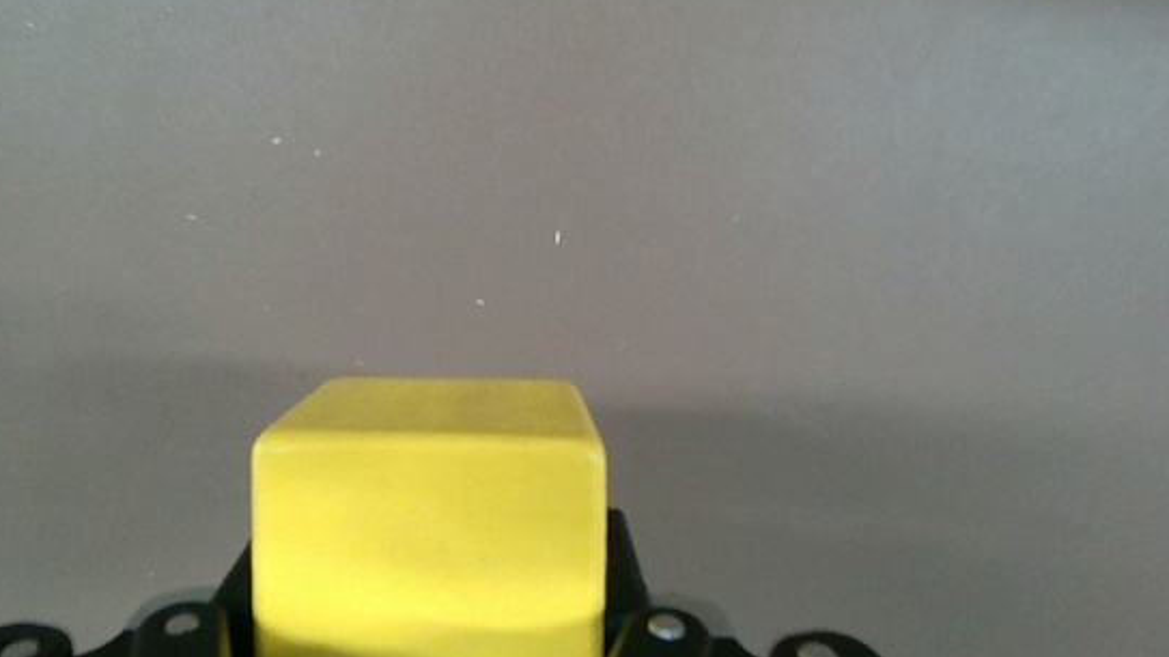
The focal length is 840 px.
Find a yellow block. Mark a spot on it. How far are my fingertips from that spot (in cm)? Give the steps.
Where the fingertips would meet: at (452, 554), depth ~ 16.4 cm
Yellow block: at (431, 511), depth ~ 11.2 cm
Forward = object depth - fingertip depth = 11.2 - 16.4 = -5.2 cm
Right of the fingertips ~ 0.1 cm
Down from the fingertips ~ -2.5 cm
Total distance = sqrt(forward**2 + right**2 + down**2) = sqrt((-5.2)**2 + 0.1**2 + (-2.5)**2) = 5.8 cm
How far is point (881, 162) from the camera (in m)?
0.258
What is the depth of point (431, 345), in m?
0.259
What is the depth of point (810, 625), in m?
0.269
